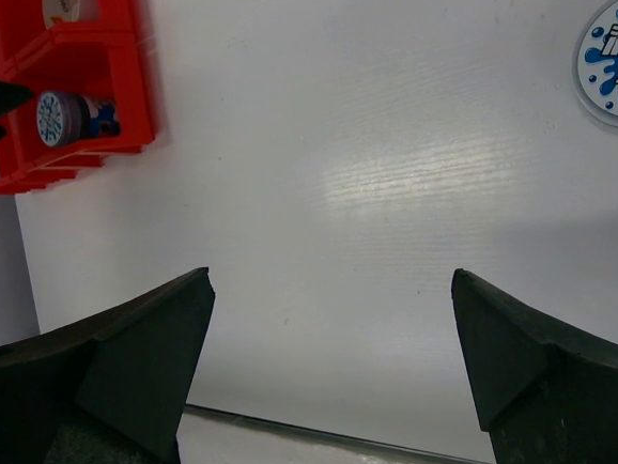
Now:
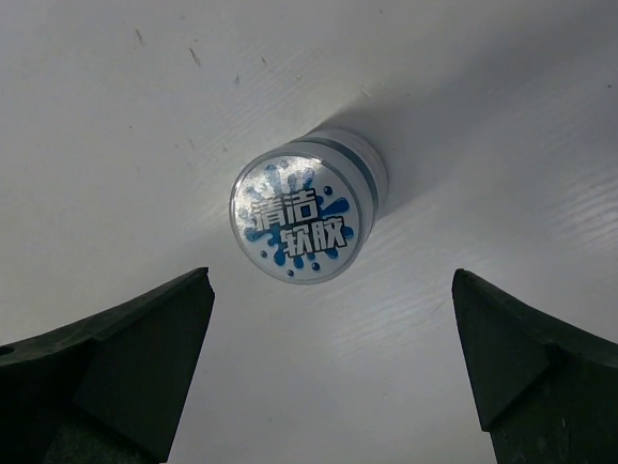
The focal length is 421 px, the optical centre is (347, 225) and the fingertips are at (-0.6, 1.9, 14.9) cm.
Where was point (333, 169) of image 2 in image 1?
out of view
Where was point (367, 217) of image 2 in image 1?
out of view
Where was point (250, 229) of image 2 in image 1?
[595, 50]
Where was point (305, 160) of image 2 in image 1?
out of view
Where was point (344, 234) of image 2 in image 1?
out of view
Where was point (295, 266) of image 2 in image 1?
out of view
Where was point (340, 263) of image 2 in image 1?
out of view
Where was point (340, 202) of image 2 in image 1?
out of view
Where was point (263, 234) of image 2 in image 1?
[605, 58]
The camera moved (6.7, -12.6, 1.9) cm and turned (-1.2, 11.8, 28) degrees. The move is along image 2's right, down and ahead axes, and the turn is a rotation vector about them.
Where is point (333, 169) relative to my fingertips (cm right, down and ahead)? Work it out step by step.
Same point in image 1: out of view, so can't triangulate
Depth ≈ 17.4 cm
Right of the camera = (x - centre x) · depth / focal length = (333 - 347) · 17.4 / 421 = -0.6 cm
Down from the camera = (y - centre y) · depth / focal length = (169 - 225) · 17.4 / 421 = -2.3 cm
From the fingertips = (right, down, depth) - fingertips = (-0.6, -2.3, 17.4) - (-0.6, 1.9, 14.9) = (0.0, -4.2, 2.5) cm
Between the fingers? no
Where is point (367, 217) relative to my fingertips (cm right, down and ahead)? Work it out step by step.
Same point in image 1: out of view, so can't triangulate
Depth ≈ 18.3 cm
Right of the camera = (x - centre x) · depth / focal length = (367 - 347) · 18.3 / 421 = 0.9 cm
Down from the camera = (y - centre y) · depth / focal length = (217 - 225) · 18.3 / 421 = -0.3 cm
From the fingertips = (right, down, depth) - fingertips = (0.9, -0.3, 18.3) - (-0.6, 1.9, 14.9) = (1.5, -2.2, 3.4) cm
Between the fingers? no
